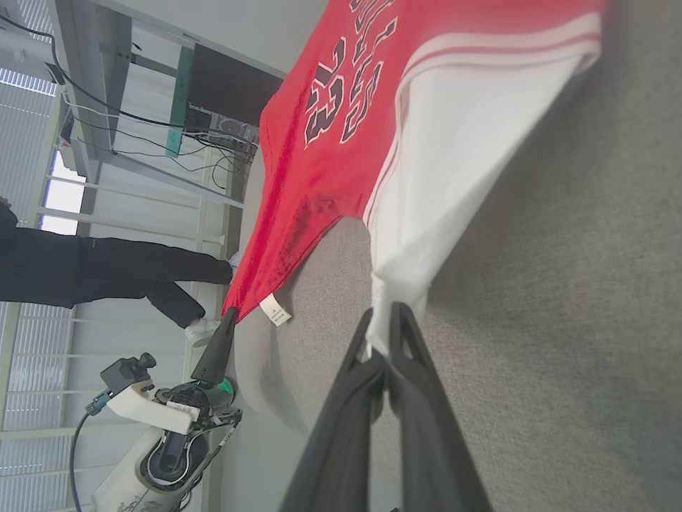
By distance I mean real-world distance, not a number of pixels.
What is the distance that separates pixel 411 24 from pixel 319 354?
0.763 feet

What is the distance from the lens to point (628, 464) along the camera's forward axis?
0.307 feet

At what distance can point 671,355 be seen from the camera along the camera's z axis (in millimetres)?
85

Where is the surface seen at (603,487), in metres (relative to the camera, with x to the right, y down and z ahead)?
(0.082, 0.073, 0.099)

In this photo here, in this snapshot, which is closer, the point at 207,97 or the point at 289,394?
the point at 289,394

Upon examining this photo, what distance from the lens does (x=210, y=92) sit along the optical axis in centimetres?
119.5

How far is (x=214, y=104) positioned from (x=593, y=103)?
1.282 m

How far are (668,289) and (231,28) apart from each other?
0.876 metres

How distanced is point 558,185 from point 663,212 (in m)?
0.033

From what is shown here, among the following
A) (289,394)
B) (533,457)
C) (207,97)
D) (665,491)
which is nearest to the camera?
(665,491)

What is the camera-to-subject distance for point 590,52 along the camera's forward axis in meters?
0.098

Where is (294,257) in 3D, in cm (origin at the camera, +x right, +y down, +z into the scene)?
(-4.2, 0.1, 33.2)

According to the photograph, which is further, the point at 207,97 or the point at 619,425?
the point at 207,97

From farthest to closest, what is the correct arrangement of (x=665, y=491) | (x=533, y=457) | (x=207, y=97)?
(x=207, y=97), (x=533, y=457), (x=665, y=491)

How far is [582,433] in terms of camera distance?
0.345 feet

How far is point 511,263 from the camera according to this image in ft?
0.422

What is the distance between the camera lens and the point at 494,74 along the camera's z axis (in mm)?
108

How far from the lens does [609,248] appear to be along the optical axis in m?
0.099

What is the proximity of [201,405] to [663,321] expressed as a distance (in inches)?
14.60

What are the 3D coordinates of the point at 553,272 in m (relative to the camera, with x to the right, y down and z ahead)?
(0.074, 0.006, 0.114)

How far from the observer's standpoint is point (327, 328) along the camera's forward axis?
0.270m

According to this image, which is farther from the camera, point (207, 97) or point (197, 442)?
point (207, 97)

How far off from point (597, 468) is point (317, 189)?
0.250 meters
